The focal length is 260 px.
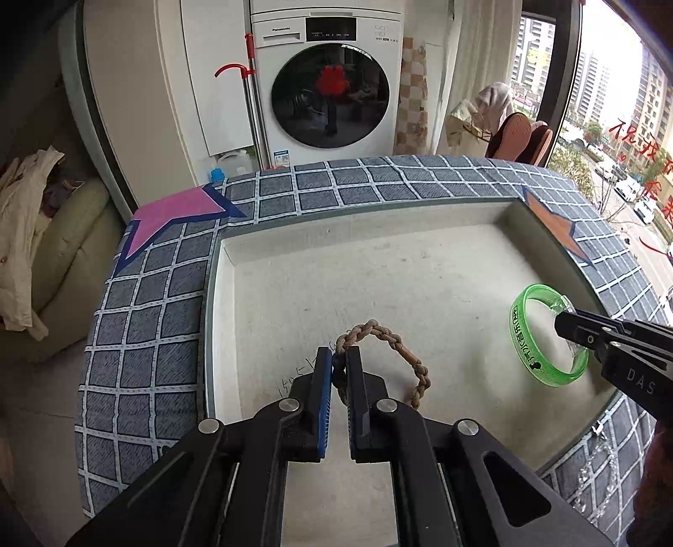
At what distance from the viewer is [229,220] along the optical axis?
0.240 metres

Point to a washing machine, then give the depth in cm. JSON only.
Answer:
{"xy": [328, 84], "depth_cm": 79.8}

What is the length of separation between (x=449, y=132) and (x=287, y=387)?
3.293ft

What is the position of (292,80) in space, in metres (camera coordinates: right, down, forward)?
(-0.182, -0.796, 0.754)

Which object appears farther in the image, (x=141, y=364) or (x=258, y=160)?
(x=258, y=160)

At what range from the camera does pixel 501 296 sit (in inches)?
7.11

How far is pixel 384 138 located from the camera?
106.3 cm

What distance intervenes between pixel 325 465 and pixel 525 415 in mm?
131

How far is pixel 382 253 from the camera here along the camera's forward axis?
0.673 feet

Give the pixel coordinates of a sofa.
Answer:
[63,261]

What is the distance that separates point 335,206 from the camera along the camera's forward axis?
0.251 m

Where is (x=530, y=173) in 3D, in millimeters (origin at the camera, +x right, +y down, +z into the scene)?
(327, -195, 324)

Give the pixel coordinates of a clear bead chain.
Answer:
(597,459)

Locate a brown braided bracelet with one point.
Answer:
(404,351)

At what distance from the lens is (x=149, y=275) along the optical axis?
0.669ft

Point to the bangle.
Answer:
(522, 337)

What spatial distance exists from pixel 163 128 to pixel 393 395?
0.887 m

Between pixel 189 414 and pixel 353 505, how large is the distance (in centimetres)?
11.3

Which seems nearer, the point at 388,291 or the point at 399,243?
the point at 388,291

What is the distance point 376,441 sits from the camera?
0.062 meters

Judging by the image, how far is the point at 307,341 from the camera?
16.1cm

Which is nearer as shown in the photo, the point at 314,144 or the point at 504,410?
the point at 504,410
